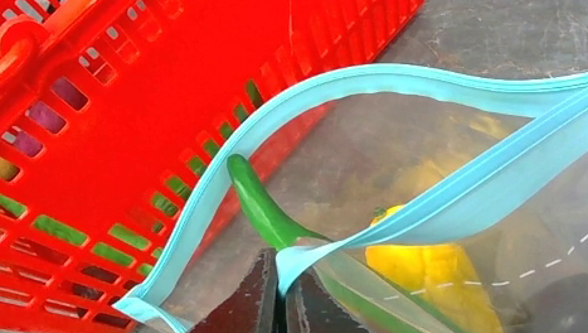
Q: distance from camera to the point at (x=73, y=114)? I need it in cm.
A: Close to 24.5 cm.
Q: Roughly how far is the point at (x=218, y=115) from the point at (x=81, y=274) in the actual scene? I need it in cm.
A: About 12.5 cm.
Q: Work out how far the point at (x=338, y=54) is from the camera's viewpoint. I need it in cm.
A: 39.6 cm from the camera.
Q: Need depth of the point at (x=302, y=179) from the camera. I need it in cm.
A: Somewhere near 42.5 cm.
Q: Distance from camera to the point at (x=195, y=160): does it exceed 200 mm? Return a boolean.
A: True
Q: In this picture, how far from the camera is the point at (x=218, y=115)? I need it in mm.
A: About 325 mm from the camera.
